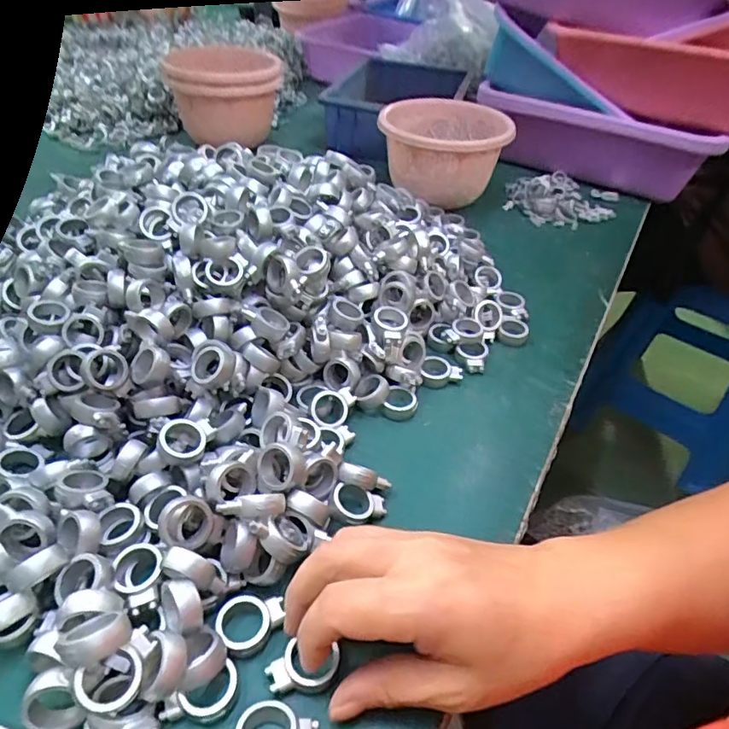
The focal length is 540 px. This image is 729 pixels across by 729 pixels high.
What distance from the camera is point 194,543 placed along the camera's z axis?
27.6 cm

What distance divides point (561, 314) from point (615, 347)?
0.71m

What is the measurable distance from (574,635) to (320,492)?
152 millimetres

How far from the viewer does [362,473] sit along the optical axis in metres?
0.32

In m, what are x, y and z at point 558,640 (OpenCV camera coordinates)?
(0.080, 0.113, 0.221)

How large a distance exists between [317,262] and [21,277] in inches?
8.90

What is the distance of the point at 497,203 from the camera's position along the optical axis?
0.63m

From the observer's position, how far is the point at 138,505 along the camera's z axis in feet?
0.99

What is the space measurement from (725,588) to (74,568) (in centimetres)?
31.1

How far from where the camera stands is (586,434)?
4.327 ft

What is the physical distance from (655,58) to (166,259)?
47.9cm

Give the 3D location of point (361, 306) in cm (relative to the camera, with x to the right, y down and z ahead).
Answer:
(-0.2, -4.5, 41.4)

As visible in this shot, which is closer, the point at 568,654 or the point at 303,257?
the point at 568,654

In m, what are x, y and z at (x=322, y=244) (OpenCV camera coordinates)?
(-0.033, -0.094, 0.421)

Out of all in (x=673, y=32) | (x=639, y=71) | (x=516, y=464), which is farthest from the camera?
(x=639, y=71)

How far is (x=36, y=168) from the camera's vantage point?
73.5 cm

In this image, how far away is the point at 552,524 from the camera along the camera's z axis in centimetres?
98.2

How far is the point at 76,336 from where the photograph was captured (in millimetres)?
373

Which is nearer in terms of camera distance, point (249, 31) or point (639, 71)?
point (639, 71)

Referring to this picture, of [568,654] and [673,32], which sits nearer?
[568,654]

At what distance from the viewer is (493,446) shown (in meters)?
0.37

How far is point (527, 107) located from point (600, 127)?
8.8cm

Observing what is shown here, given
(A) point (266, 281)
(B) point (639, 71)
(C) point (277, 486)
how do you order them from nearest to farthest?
1. (C) point (277, 486)
2. (A) point (266, 281)
3. (B) point (639, 71)
